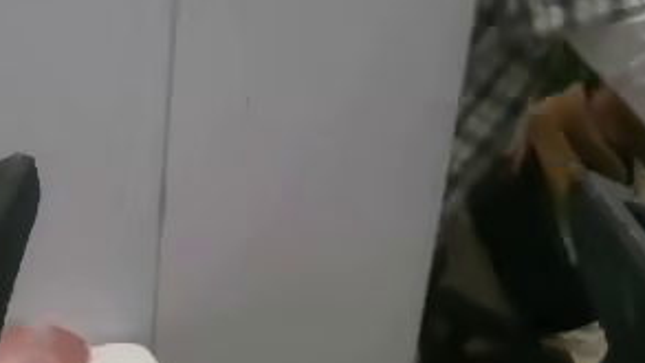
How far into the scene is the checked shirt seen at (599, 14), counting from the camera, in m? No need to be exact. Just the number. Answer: 0.82
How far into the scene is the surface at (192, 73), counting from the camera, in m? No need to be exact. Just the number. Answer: 0.75
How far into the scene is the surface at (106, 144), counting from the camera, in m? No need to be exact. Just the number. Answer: 0.72
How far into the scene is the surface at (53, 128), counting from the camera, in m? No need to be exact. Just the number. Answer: 0.69
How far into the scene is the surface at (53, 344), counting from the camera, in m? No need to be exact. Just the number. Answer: 0.65
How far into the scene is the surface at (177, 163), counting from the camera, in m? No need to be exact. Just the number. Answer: 0.77
